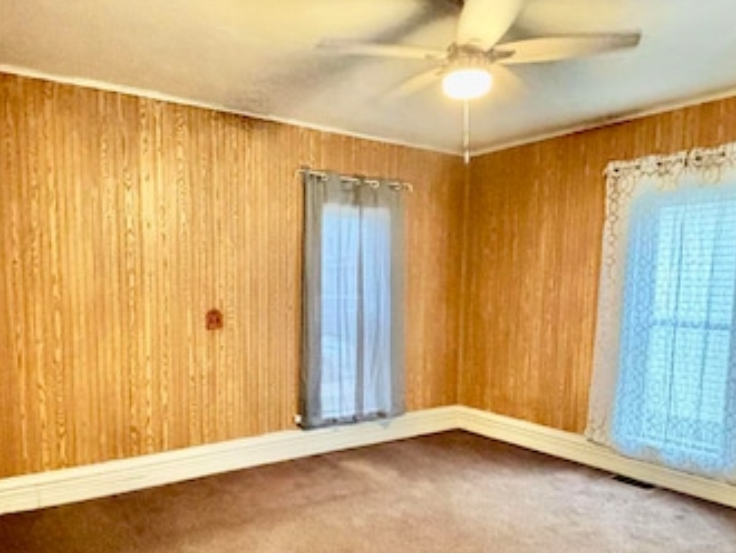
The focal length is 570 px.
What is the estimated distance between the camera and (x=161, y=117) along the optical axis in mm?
3584

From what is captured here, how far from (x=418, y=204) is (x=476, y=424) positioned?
1.95 metres

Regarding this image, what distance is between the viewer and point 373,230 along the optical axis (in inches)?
177

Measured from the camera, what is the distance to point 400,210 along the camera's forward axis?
4.64 metres

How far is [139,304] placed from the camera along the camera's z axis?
346 cm

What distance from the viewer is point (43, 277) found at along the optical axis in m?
3.13

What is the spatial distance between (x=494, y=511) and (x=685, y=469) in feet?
4.29

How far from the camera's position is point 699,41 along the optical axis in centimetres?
294

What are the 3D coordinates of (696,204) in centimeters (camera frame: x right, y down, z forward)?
(195, -39, 365)

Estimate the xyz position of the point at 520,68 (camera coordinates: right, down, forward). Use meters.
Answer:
(0.77, -1.04, 3.17)

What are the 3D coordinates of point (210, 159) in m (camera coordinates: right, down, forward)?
(-1.04, -0.73, 3.77)

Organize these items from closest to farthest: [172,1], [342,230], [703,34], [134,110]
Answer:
[172,1] < [703,34] < [134,110] < [342,230]

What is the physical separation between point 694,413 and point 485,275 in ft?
6.36

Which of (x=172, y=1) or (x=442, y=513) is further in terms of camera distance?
(x=442, y=513)

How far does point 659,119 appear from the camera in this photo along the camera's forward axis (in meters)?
3.96

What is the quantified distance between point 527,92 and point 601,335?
1698 mm

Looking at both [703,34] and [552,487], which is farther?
[552,487]

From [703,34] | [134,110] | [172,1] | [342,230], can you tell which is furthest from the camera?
[342,230]

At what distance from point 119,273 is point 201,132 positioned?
41.5 inches

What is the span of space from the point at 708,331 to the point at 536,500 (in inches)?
56.7

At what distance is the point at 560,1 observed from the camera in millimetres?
2470

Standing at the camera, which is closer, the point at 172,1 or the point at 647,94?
the point at 172,1

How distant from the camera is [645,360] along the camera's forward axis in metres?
3.78
